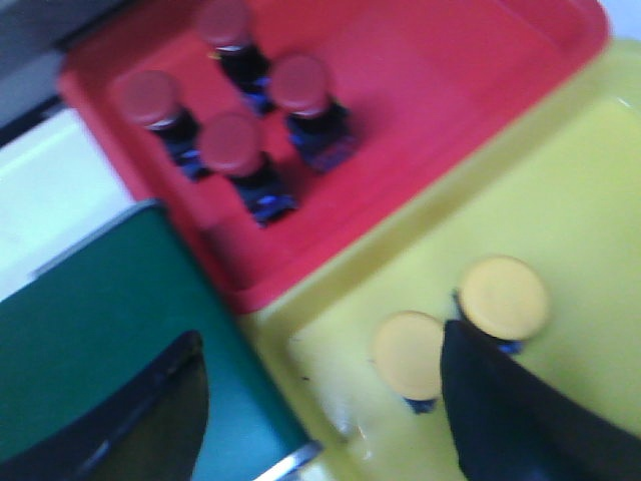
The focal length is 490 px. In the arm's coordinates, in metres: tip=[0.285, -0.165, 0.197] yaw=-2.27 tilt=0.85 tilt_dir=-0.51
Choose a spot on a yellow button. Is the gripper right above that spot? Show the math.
Yellow button: pixel (408, 340)
Going straight down, the gripper lands at: (394, 429)
Error right in the image ≈ 0.015 m
Error up in the image ≈ 0.031 m
Image right, in the arm's axes = (cos(yaw), sin(yaw)) = (cos(-2.27), sin(-2.27)) = (-0.644, -0.765)
Image up, in the arm's axes = (-sin(yaw), cos(yaw)) = (0.765, -0.644)
Move = error right × image right + error up × image up = 0.015 × (-0.644, -0.765) + 0.031 × (0.765, -0.644) = (0.014, -0.031) m
New position = tip + move = (0.285, -0.165) + (0.014, -0.031) = (0.299, -0.196) m
Length of the move = √(0.014² + (-0.031)²) = 0.034 m
Lined up (within 0.02 m)? 0.034 ≥ 0.02, so no
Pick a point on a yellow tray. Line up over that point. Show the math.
Yellow tray: pixel (548, 195)
Going straight down, the gripper lands at: (394, 429)
Error right in the image ≈ 0.111 m
Error up in the image ≈ 0.134 m
Image right, in the arm's axes = (cos(yaw), sin(yaw)) = (cos(-2.27), sin(-2.27)) = (-0.644, -0.765)
Image up, in the arm's axes = (-sin(yaw), cos(yaw)) = (0.765, -0.644)
Move = error right × image right + error up × image up = 0.111 × (-0.644, -0.765) + 0.134 × (0.765, -0.644) = (0.031, -0.171) m
New position = tip + move = (0.285, -0.165) + (0.031, -0.171) = (0.316, -0.336) m
Length of the move = √(0.031² + (-0.171)²) = 0.174 m
Lined up before moving (within 0.02 m)? 0.174 ≥ 0.02, so no
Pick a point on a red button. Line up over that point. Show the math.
Red button: pixel (230, 139)
Going straight down, the gripper lands at: (394, 429)
Error right in the image ≈ -0.068 m
Error up in the image ≈ 0.143 m
Image right, in the arm's axes = (cos(yaw), sin(yaw)) = (cos(-2.27), sin(-2.27)) = (-0.644, -0.765)
Image up, in the arm's axes = (-sin(yaw), cos(yaw)) = (0.765, -0.644)
Move = error right × image right + error up × image up = -0.068 × (-0.644, -0.765) + 0.143 × (0.765, -0.644) = (0.153, -0.040) m
New position = tip + move = (0.285, -0.165) + (0.153, -0.040) = (0.438, -0.205) m
Length of the move = √(0.153² + (-0.040)²) = 0.158 m
Lined up before moving (within 0.02 m)? 0.158 ≥ 0.02, so no
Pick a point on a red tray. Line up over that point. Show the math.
Red tray: pixel (435, 74)
Going straight down, the gripper lands at: (394, 429)
Error right in the image ≈ 0.053 m
Error up in the image ≈ 0.235 m
Image right, in the arm's axes = (cos(yaw), sin(yaw)) = (cos(-2.27), sin(-2.27)) = (-0.644, -0.765)
Image up, in the arm's axes = (-sin(yaw), cos(yaw)) = (0.765, -0.644)
Move = error right × image right + error up × image up = 0.053 × (-0.644, -0.765) + 0.235 × (0.765, -0.644) = (0.146, -0.192) m
New position = tip + move = (0.285, -0.165) + (0.146, -0.192) = (0.431, -0.357) m
Length of the move = √(0.146² + (-0.192)²) = 0.241 m
Lined up before moving (within 0.02 m)? 0.241 ≥ 0.02, so no
